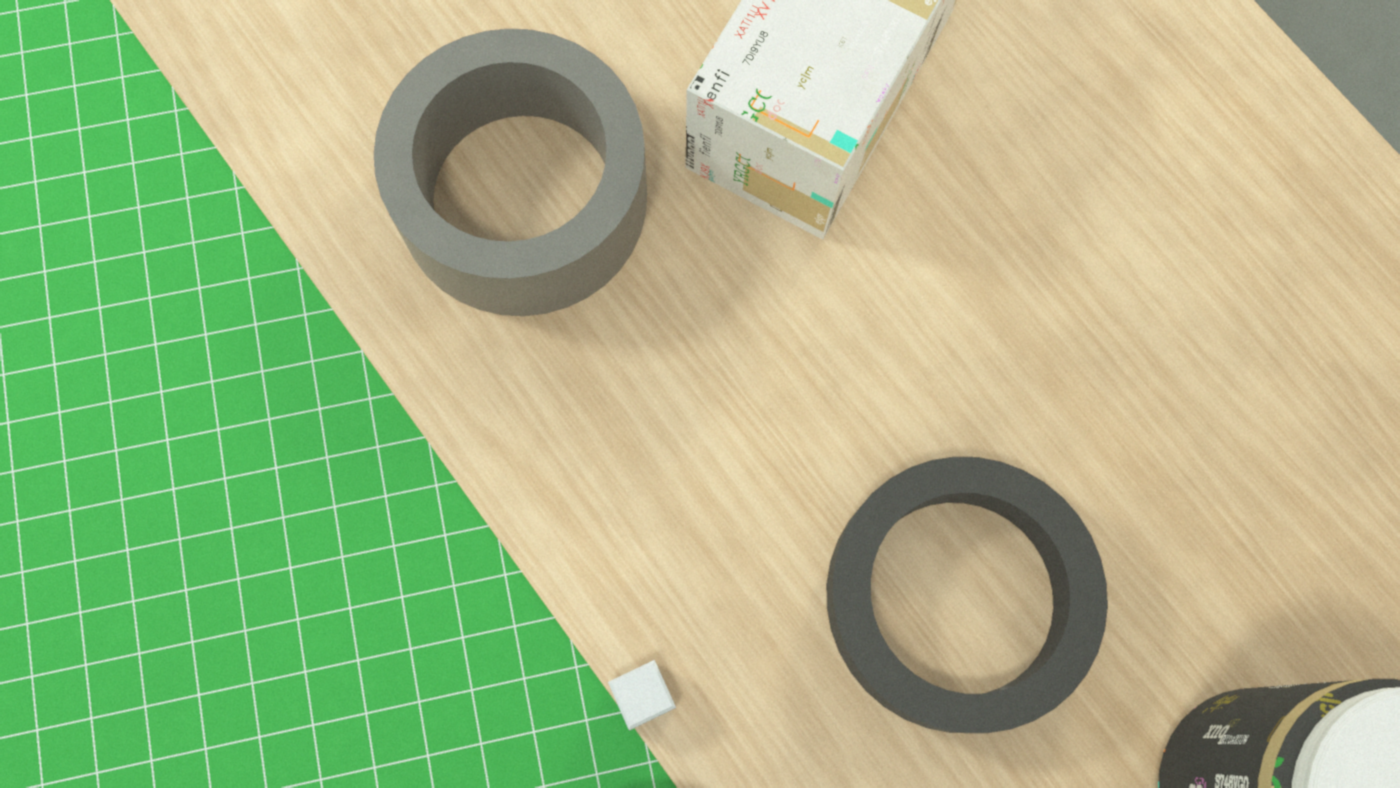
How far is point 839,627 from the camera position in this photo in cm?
49.9

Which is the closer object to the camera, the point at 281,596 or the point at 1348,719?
the point at 1348,719

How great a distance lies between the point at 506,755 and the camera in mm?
510

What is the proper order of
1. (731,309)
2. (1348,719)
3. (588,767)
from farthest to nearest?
1. (731,309)
2. (588,767)
3. (1348,719)

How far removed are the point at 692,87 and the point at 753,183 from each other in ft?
0.199

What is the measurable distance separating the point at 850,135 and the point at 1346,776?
27.0 centimetres

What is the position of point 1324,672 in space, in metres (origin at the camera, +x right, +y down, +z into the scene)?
(0.246, 0.110, 0.522)

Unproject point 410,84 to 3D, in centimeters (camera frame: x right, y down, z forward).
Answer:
(-11.5, -12.3, 52.5)

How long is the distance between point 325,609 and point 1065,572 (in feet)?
0.945

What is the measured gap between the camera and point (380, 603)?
1.717 ft

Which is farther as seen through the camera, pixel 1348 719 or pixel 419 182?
pixel 419 182

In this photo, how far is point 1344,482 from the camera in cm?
54.1

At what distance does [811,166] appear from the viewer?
504 mm

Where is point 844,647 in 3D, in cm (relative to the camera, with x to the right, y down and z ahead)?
(5.5, 9.6, 50.1)

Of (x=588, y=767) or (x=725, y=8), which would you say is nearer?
(x=588, y=767)

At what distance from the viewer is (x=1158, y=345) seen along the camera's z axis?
0.554 metres

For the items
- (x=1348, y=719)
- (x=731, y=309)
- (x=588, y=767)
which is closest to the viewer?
(x=1348, y=719)

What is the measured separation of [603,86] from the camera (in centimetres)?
52.6

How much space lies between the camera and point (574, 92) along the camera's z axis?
53.5 cm

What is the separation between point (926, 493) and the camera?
1.682 ft

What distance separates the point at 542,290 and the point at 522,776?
0.188 meters

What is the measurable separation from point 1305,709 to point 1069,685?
3.76 inches

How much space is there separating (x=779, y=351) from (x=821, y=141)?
9.6cm
